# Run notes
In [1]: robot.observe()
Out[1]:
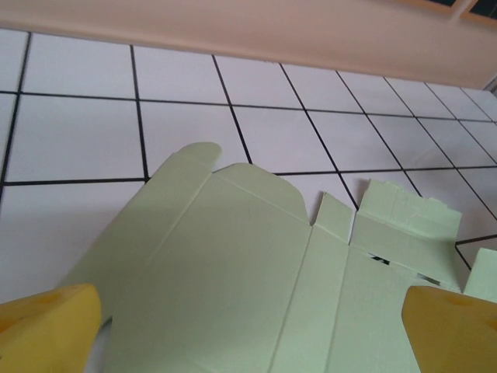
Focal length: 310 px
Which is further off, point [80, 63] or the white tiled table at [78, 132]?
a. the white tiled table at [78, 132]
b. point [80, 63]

b

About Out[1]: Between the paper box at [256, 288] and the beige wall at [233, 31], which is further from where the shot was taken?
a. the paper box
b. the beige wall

b

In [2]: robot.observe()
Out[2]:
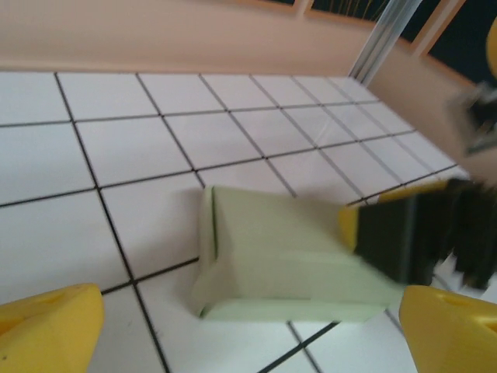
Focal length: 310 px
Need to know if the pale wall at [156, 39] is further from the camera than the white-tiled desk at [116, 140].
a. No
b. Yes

b

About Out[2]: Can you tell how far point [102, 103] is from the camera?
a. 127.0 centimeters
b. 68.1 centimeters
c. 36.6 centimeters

c

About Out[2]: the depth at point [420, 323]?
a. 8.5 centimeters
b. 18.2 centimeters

a

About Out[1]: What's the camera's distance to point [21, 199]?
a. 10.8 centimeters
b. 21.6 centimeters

b

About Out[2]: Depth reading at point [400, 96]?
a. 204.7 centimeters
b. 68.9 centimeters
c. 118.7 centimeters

b

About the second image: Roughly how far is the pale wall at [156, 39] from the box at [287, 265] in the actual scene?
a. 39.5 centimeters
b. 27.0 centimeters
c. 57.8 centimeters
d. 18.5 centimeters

a

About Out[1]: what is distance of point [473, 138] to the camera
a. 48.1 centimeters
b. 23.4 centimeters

a

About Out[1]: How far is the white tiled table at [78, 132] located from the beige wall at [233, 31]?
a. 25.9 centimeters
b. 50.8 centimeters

a

